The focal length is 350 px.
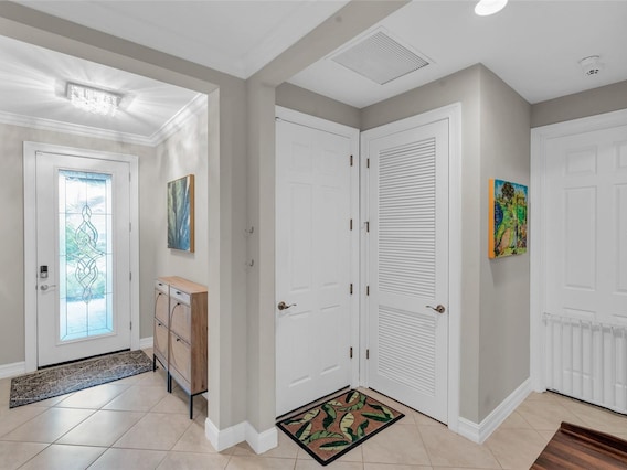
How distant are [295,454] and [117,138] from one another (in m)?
3.64

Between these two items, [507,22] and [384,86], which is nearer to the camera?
[507,22]

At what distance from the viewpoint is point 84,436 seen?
2.41 m

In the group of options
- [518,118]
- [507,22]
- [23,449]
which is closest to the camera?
[507,22]

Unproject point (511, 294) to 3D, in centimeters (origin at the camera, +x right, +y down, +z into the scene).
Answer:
(152, 45, 268)

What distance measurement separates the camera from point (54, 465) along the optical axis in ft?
6.96

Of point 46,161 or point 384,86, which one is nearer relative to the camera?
point 384,86

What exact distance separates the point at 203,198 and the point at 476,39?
91.4 inches

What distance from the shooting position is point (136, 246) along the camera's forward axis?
4.08m

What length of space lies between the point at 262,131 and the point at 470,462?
2.39 meters

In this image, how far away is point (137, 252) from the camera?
4.09 meters

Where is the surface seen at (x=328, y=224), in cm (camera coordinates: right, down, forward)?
(12, -9, 286)

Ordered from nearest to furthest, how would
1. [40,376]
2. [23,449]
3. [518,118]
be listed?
[23,449], [518,118], [40,376]

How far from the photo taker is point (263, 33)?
196 cm

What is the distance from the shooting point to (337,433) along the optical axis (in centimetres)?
241

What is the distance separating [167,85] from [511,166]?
8.87 ft

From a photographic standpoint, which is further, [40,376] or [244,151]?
[40,376]

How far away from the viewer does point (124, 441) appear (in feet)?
7.70

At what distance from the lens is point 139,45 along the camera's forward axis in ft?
6.15

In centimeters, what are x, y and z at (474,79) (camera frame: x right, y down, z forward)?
(105, -101, 228)

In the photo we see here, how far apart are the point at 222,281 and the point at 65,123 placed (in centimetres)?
276

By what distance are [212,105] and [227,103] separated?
0.13 metres

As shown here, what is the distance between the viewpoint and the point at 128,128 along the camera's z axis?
3740 mm
